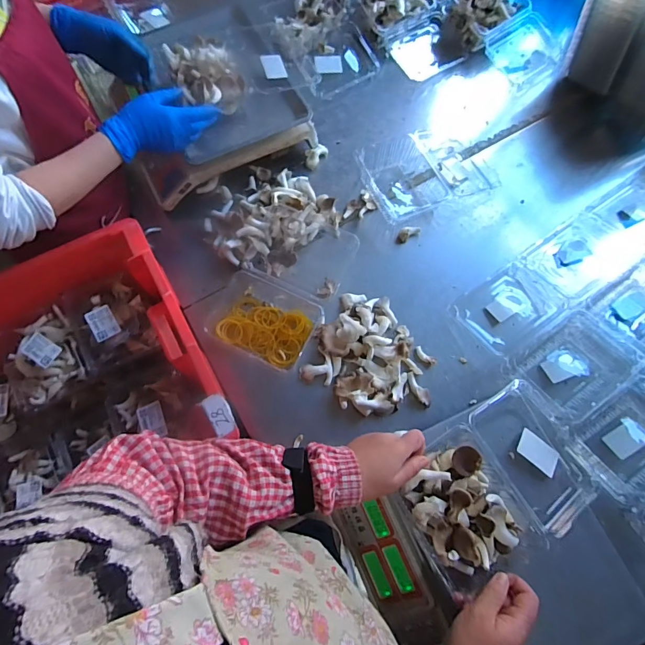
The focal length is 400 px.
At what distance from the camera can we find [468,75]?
923 millimetres

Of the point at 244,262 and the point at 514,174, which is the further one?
the point at 514,174

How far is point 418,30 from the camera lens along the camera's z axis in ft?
3.116

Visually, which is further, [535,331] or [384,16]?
[384,16]

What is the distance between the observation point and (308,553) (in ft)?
1.234

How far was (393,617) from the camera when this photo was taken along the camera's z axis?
52.8 centimetres

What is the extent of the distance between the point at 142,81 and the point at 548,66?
872 millimetres

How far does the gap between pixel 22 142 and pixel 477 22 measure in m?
0.929

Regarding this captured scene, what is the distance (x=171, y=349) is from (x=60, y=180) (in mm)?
285

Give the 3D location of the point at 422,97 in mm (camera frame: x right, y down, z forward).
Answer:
(225, -507, 899)

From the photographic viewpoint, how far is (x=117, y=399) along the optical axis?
69.8 cm

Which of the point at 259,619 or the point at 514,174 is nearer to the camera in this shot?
the point at 259,619

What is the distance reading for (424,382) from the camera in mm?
694

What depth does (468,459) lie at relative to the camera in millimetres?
505

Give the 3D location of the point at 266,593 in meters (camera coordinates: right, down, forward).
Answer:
(-0.034, 0.163, 0.241)

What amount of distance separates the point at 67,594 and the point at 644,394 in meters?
0.816

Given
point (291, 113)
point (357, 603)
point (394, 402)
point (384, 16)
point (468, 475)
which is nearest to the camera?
point (357, 603)

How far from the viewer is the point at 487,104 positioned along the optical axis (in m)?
0.882

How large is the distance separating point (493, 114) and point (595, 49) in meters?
0.215

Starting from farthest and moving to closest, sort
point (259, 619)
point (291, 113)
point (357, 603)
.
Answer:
point (291, 113), point (357, 603), point (259, 619)

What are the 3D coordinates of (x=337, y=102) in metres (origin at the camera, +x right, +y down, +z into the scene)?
(0.034, -0.489, 0.891)

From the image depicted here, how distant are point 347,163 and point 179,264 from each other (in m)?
0.405

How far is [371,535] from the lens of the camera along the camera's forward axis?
0.556 m
